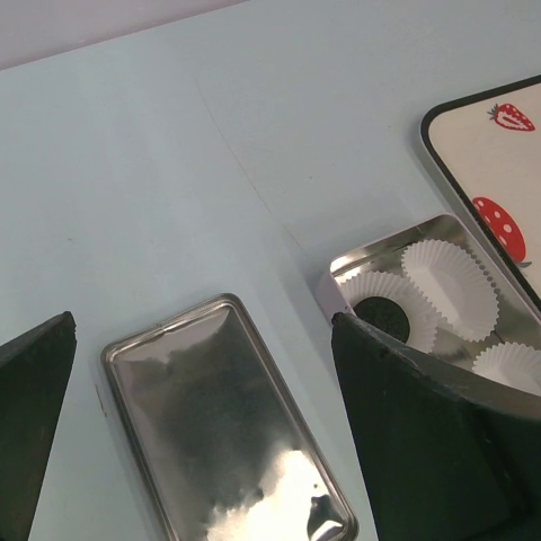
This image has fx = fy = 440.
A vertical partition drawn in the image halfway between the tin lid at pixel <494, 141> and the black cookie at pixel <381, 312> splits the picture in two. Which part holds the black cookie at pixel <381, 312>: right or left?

Left

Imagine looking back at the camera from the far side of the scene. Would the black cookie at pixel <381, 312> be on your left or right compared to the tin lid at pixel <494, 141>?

Right

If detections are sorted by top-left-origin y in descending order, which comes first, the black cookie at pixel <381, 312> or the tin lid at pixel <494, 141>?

The black cookie

